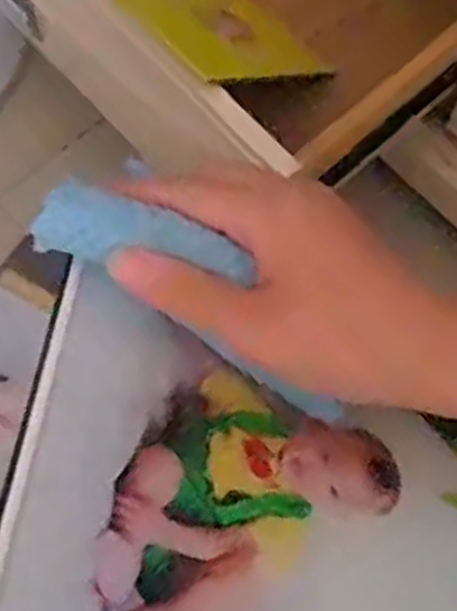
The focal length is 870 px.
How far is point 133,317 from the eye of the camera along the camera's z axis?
1.080ft

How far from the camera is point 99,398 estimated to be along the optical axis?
0.30m

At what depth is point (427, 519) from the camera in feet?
1.07

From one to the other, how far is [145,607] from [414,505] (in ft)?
0.39

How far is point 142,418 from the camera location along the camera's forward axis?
30.2 cm

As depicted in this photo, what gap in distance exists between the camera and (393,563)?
0.31 metres

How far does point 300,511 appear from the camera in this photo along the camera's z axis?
30.5 cm

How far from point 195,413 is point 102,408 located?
0.04 m

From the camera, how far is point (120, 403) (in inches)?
11.93

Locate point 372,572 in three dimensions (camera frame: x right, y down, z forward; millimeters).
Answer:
(50, 93, 303)

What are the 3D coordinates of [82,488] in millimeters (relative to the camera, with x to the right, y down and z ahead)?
(-47, 59, 278)

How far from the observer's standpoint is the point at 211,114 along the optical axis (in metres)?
0.51

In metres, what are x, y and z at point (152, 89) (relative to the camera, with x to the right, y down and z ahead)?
(-0.048, -0.137, 0.545)

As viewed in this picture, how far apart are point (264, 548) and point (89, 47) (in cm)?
38.8

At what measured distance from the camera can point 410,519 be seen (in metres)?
0.32
